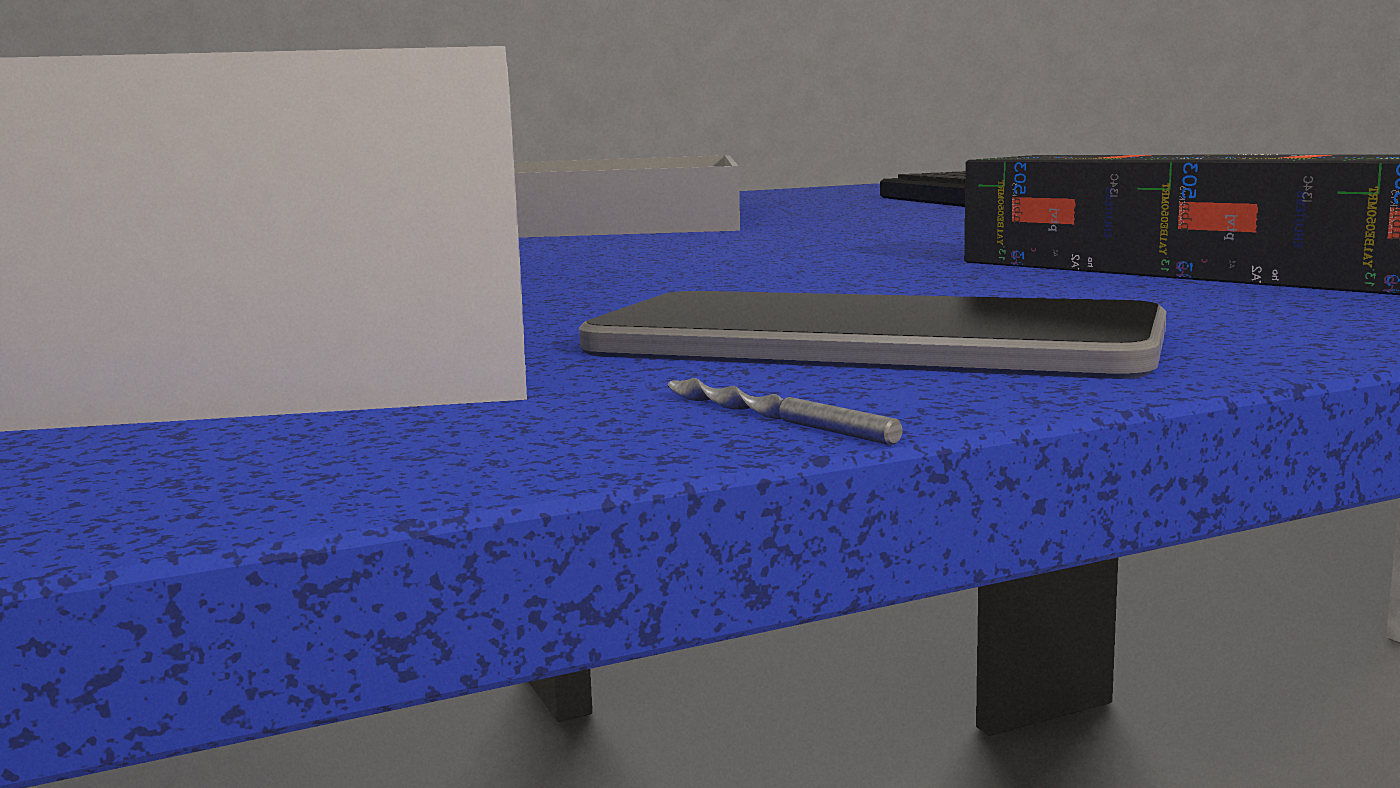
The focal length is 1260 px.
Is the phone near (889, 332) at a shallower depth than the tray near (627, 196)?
Yes
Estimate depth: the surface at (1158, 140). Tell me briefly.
That's 386.5 centimeters.
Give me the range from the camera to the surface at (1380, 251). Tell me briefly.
That's 38.5 centimeters.
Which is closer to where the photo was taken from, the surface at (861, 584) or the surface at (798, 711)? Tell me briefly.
The nearer one is the surface at (861, 584).
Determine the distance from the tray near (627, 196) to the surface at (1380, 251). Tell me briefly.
Approximately 38.7 centimeters.
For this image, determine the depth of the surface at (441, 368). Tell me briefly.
The camera is 27.2 centimeters from the surface at (441, 368).
